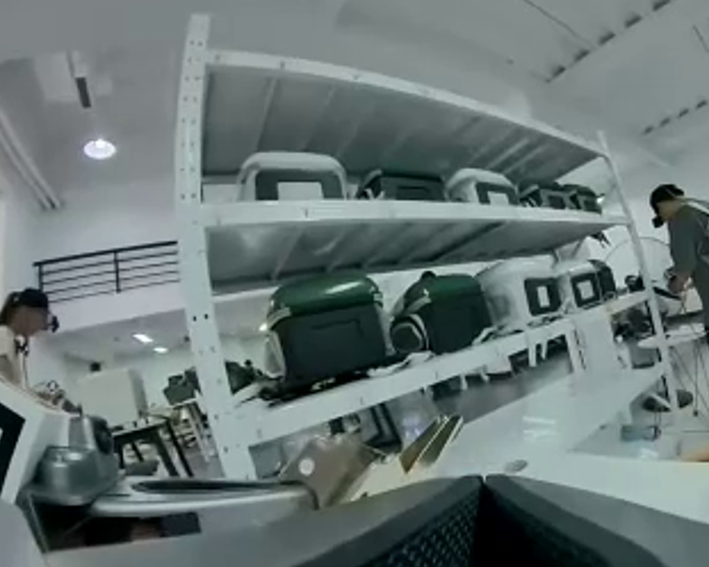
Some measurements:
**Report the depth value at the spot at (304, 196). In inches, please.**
36.6 in.

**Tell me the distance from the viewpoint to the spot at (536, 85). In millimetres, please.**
2167 mm.

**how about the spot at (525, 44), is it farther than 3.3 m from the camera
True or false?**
False.

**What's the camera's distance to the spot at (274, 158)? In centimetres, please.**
92.7 cm.

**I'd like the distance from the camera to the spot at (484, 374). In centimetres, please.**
403.6 cm.

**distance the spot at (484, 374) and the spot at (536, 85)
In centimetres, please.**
331.4 cm.

